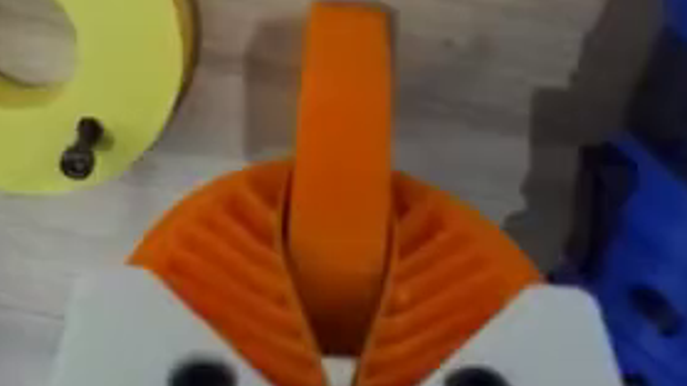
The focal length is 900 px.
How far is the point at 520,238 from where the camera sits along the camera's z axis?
0.883 feet

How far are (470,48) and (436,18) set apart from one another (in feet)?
0.04

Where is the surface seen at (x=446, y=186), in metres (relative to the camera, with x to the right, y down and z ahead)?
(0.029, -0.002, 0.259)

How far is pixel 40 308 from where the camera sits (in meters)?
0.28

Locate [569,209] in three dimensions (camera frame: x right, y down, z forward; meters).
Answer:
(0.065, 0.004, 0.262)

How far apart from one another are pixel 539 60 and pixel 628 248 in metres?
0.05

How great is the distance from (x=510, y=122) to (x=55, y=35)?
0.409ft

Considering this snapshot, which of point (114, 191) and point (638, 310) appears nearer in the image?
point (638, 310)

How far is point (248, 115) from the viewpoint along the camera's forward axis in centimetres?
24.9

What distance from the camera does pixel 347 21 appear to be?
0.745 feet

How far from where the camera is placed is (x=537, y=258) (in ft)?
0.89

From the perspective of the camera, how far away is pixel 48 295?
0.928 ft

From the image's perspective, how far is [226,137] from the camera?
25.2 cm

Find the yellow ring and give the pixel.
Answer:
[11, 18]

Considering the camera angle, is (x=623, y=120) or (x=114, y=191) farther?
(x=114, y=191)

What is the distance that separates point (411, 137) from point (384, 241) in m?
0.08

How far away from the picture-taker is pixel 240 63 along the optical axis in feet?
0.79

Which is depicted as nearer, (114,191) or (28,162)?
(28,162)
